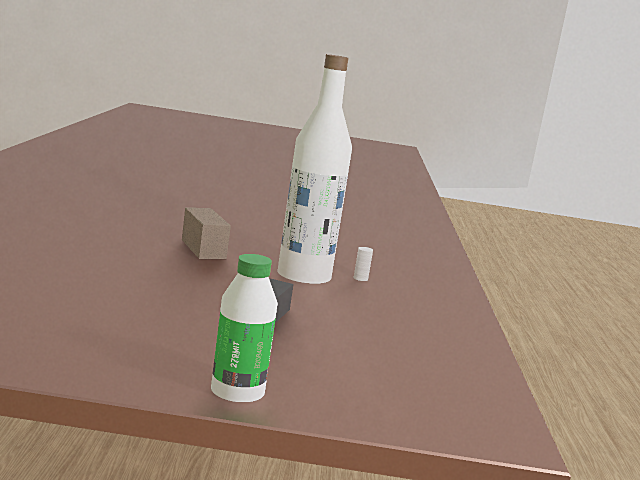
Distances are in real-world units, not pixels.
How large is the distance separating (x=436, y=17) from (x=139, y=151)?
155.11 inches

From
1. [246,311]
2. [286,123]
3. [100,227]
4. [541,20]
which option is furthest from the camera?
[541,20]

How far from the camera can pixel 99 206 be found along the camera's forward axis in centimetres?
132.9

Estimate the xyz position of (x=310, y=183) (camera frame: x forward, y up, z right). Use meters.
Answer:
(1.076, 0.074, -0.012)

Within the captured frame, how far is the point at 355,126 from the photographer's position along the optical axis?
5.247 meters

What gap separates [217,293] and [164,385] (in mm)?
267

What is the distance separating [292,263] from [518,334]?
2225 mm

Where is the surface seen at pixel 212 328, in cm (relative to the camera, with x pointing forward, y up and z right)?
(91.0, -9.8, -11.9)

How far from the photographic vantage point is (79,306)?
36.01 inches

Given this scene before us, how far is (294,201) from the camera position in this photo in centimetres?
109.3

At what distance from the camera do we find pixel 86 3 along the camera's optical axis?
13.232 ft

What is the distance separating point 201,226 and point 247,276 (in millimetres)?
415

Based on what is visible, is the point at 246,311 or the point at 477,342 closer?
the point at 246,311

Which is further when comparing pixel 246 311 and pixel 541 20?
pixel 541 20

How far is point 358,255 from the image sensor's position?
3.777 feet

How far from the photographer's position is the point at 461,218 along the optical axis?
16.402ft

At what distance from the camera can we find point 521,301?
3.568 metres
